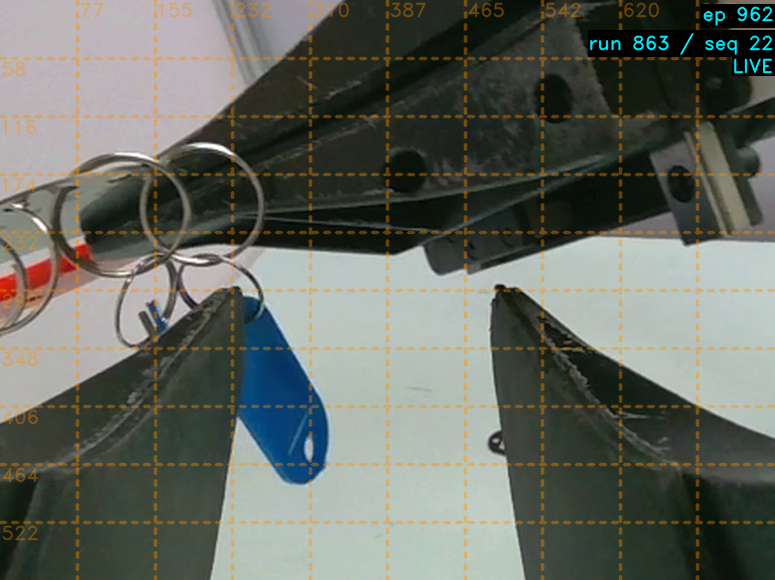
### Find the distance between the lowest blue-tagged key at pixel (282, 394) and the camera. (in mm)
161

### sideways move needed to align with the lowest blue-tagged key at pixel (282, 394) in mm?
left: 18

